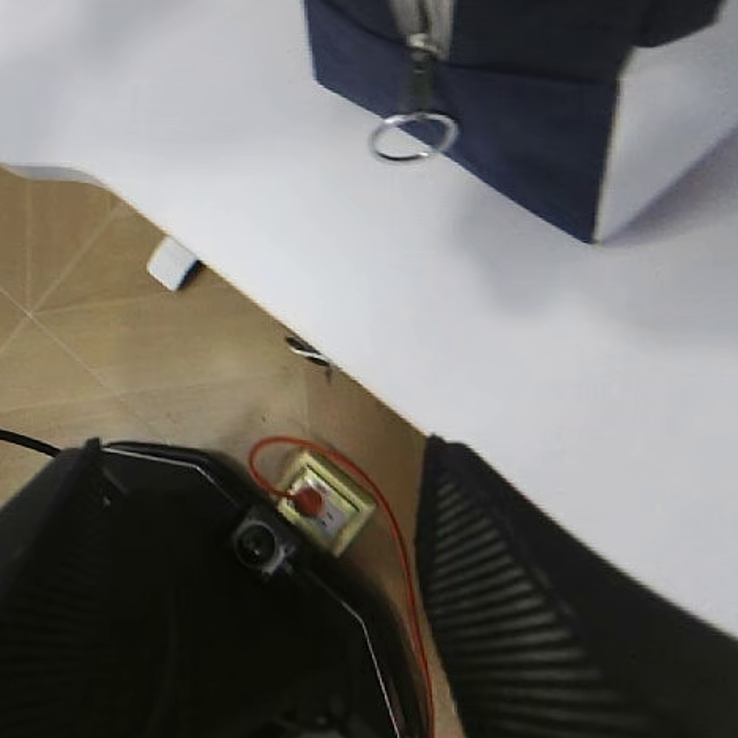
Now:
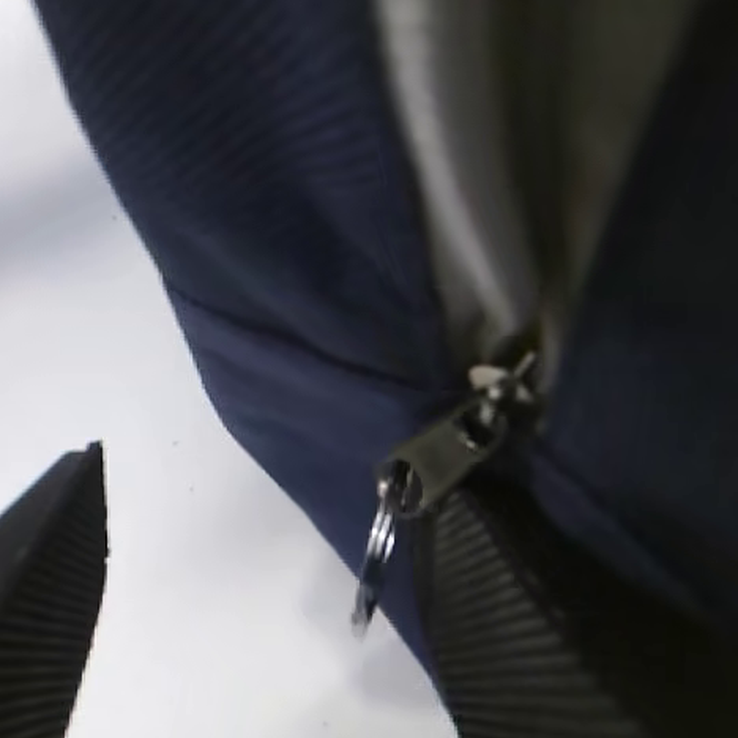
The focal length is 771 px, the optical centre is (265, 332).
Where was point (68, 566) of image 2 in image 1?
on the gripper
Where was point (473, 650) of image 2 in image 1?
on the gripper
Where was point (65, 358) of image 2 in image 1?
[204, 62]
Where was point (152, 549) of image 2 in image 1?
[303, 142]
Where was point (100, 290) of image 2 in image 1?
[208, 15]
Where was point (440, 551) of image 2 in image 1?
on the gripper
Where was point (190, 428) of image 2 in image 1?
[300, 74]
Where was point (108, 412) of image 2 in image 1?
[245, 82]
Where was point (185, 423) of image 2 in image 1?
[296, 72]
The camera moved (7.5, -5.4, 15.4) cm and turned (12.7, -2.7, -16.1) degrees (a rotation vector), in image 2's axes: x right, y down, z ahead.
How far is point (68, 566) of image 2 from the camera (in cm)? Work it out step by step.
In image 1: it moves with the camera, so can't triangulate
Depth by eye ≈ 9.9 cm
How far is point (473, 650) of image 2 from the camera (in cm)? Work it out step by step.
In image 1: it moves with the camera, so can't triangulate
Depth by eye ≈ 9.6 cm
